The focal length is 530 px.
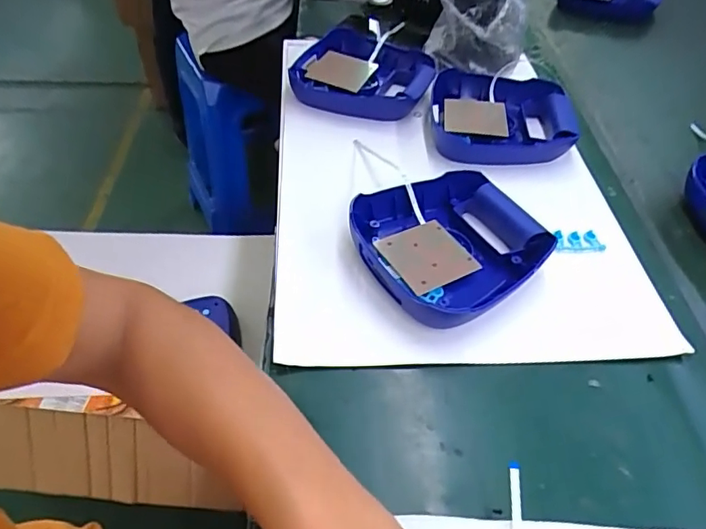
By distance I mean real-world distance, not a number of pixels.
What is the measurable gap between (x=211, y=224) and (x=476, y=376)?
1125 millimetres

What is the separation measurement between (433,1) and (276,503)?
82.5 centimetres

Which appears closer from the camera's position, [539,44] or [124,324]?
[124,324]

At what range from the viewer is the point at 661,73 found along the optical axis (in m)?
0.983

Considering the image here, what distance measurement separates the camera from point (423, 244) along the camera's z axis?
0.528 meters

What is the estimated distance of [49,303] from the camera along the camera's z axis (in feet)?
0.998

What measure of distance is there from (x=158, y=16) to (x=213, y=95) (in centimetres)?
39.3

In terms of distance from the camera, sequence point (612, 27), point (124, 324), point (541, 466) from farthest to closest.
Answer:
point (612, 27) → point (541, 466) → point (124, 324)

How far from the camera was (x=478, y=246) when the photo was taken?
0.542m

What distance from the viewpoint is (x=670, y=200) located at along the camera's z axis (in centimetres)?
62.7

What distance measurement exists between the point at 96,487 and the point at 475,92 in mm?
857

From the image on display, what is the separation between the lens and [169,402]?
33.8 cm

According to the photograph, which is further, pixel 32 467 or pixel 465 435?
pixel 32 467

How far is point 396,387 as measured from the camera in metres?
0.445

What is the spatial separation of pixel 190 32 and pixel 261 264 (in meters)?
0.490

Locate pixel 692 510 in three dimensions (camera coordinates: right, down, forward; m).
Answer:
(0.247, 0.179, 0.386)

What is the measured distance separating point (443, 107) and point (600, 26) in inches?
20.87

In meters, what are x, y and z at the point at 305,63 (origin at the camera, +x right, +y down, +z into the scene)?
(-0.068, -0.285, 0.751)

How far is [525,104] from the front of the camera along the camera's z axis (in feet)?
2.363

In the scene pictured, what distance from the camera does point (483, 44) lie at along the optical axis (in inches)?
27.52

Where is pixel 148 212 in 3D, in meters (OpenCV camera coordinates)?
(-0.665, -0.170, 1.722)

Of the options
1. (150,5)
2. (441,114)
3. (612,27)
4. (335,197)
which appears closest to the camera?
(441,114)

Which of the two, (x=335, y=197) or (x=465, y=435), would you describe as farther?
(x=335, y=197)
